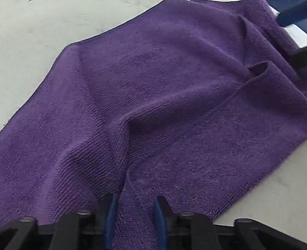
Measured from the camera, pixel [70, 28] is 11.1 inches away.
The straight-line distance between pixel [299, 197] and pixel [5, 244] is 8.5 inches.
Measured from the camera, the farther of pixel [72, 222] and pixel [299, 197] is pixel [299, 197].
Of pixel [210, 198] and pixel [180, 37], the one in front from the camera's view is pixel [210, 198].
